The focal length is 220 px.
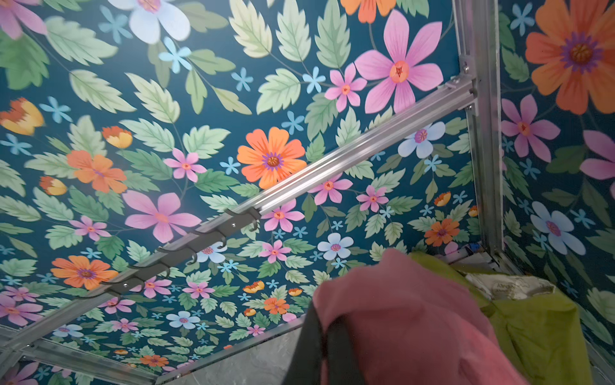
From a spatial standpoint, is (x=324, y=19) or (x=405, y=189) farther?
(x=405, y=189)

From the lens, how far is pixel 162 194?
0.394 metres

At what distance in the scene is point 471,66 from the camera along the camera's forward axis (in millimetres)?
319

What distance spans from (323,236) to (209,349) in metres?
0.598

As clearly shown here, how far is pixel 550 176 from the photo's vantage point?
12.34 inches

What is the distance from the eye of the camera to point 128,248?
455 millimetres

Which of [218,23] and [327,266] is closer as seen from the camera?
[218,23]

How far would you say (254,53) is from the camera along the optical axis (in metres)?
0.292

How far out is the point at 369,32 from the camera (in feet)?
0.971

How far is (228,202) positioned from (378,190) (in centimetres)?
30.4

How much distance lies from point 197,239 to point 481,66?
1.818ft

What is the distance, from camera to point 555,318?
0.384 metres

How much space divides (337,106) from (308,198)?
182 mm

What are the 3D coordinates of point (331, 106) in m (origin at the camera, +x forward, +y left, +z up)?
(0.344, -0.017, 0.119)

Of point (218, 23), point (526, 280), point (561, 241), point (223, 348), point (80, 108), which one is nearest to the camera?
point (218, 23)

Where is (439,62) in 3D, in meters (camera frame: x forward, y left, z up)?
(0.328, -0.181, 0.176)

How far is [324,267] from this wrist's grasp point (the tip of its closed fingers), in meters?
0.495

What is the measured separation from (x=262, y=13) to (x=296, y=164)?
0.687ft

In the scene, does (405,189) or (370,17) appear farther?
(405,189)

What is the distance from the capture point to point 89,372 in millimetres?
663

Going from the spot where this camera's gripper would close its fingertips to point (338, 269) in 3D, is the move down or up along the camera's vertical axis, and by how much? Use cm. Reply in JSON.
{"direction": "down", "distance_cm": 15.7}

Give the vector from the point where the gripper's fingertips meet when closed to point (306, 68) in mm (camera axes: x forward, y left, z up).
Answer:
(216, 21, 209)

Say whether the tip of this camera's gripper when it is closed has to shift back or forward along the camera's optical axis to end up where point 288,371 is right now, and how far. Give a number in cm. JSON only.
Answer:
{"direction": "back", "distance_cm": 3.5}

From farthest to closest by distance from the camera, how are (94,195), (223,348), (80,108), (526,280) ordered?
(223,348)
(526,280)
(94,195)
(80,108)

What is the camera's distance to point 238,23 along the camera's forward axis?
27.2 centimetres

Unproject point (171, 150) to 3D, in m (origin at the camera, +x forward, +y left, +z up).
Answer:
(0.351, 0.245, 0.054)

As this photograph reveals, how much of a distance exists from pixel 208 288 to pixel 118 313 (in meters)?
0.256
